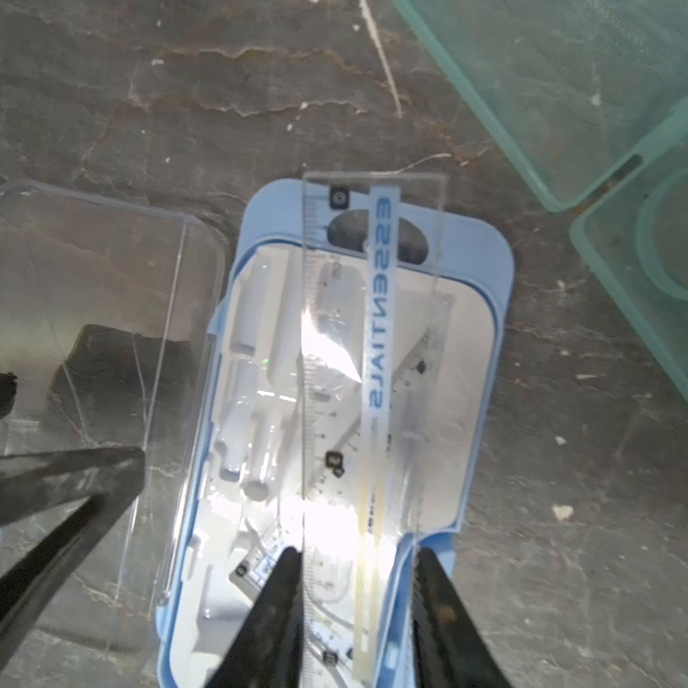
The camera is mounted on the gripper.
[INFO] required fingertip move to reach the blue ruler case at 481,249: Right: 42 millimetres, then up: 54 millimetres, then forward: 78 millimetres.
